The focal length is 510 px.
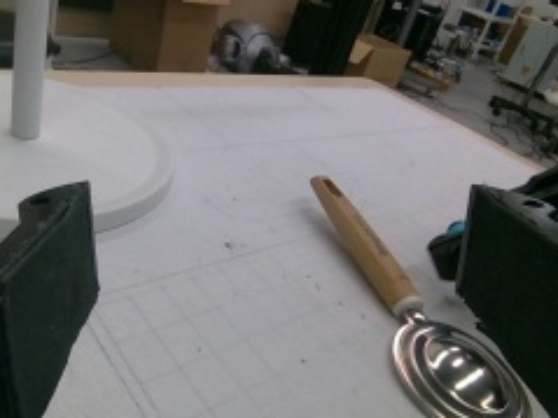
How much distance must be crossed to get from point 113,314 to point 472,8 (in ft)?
16.825

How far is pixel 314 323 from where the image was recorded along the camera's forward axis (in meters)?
0.279

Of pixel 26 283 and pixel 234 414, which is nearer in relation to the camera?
pixel 26 283

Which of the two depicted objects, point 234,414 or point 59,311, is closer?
point 59,311

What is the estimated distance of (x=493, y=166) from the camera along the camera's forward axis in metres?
0.613

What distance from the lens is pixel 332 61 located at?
5.143ft

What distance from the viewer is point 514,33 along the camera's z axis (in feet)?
14.988

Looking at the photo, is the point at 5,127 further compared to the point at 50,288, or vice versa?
the point at 5,127

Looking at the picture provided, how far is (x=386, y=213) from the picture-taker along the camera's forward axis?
42.1 cm

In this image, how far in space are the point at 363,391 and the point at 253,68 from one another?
8.305 feet

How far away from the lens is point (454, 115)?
3.318 metres

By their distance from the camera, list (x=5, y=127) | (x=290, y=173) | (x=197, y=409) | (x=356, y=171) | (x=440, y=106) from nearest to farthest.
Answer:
(x=197, y=409)
(x=5, y=127)
(x=290, y=173)
(x=356, y=171)
(x=440, y=106)

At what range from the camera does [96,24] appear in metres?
2.578

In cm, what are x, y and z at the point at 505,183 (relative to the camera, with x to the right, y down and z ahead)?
(24.4, -2.9, 57.7)

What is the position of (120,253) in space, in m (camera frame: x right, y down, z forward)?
(-0.088, 0.025, 0.275)

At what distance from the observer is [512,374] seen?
0.288 m

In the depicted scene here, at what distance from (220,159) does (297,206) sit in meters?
0.078

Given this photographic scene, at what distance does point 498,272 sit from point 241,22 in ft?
9.194

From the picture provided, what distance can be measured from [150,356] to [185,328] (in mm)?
25

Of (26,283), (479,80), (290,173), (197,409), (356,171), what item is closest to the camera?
(26,283)

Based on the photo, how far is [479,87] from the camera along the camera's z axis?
4.249 meters

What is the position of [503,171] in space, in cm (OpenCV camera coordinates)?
(25.4, -4.4, 60.5)

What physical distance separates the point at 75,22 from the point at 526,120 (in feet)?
9.941
